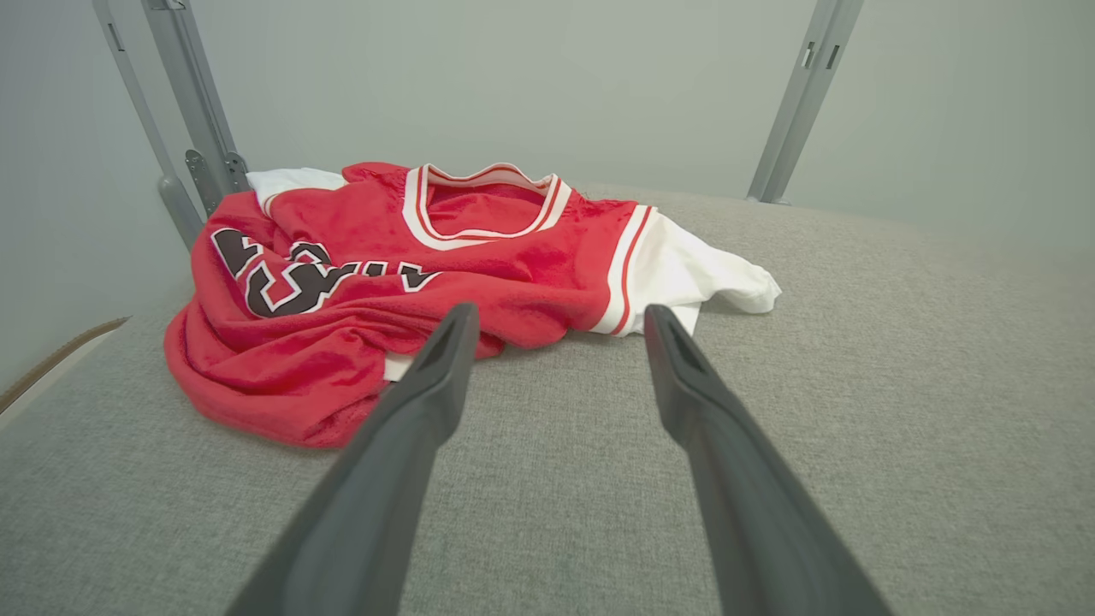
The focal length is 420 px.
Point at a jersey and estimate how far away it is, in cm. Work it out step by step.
Pixel: (478, 248)
Edges: (173, 319), (768, 272)
Apparent span = sqrt((768 - 173)**2 + (319 - 272)**2) = 597 px
True span ~ 33.2 cm
Distance = focal length * true span / apparent span = 420 * 33.2 / 597 = 23.4 cm
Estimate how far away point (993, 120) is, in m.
0.627
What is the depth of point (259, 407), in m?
0.161
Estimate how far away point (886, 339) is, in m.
0.245
